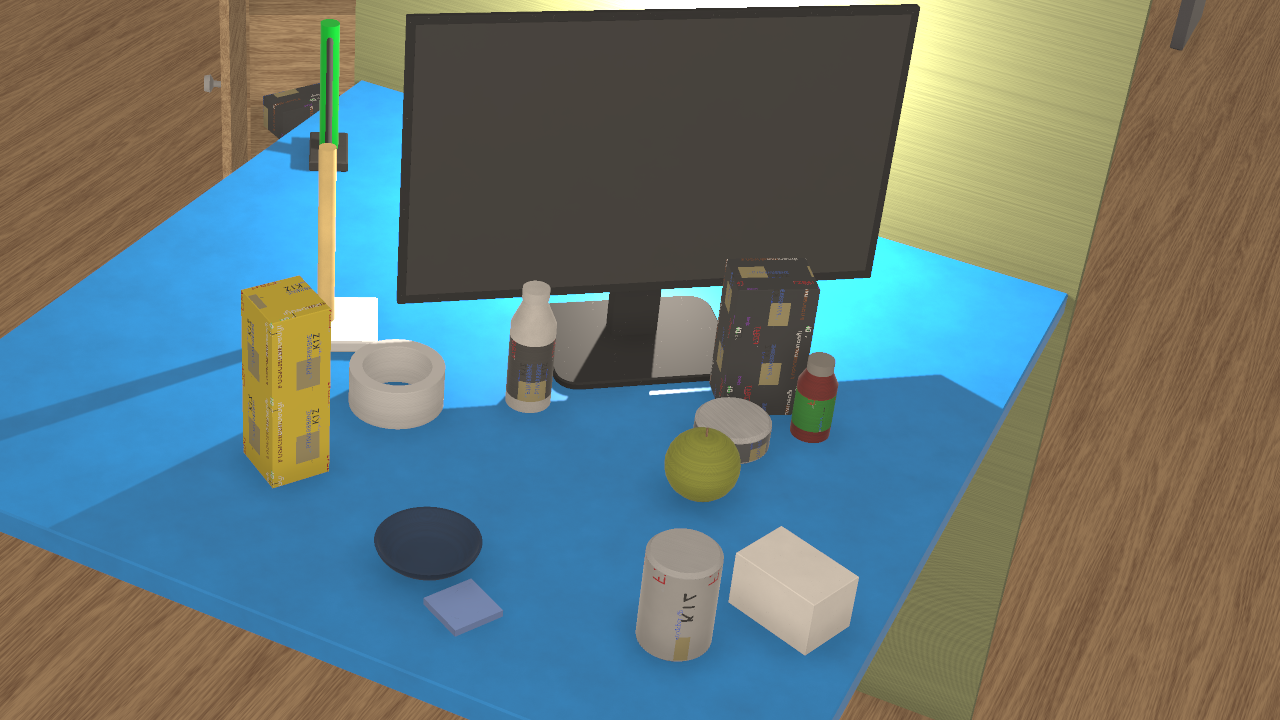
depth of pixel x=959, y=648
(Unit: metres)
2.96m
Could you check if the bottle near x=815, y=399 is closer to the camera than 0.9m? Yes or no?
No
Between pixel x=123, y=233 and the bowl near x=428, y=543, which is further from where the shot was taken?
Pixel x=123, y=233
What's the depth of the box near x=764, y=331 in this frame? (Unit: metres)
2.26m
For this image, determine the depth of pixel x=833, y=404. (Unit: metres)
2.27m
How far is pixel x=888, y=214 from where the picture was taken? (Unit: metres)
2.66m
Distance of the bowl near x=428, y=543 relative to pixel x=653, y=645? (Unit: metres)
0.27m
